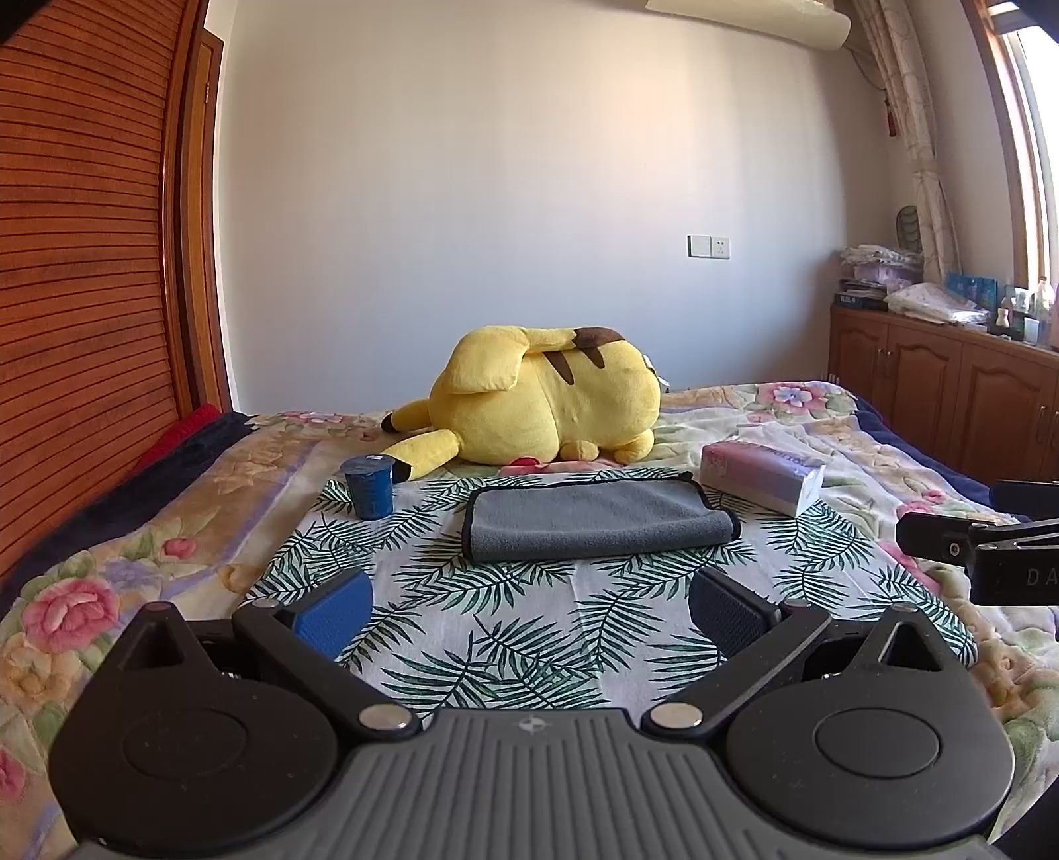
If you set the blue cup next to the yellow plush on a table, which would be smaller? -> blue cup
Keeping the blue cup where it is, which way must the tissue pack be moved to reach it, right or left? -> left
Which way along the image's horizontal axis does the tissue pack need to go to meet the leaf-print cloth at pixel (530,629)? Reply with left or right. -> left
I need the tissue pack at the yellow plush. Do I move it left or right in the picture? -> left
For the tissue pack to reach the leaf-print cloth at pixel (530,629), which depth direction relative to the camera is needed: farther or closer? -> closer
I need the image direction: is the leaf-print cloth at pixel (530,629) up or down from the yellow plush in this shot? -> down
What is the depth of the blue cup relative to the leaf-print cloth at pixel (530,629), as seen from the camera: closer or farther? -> farther
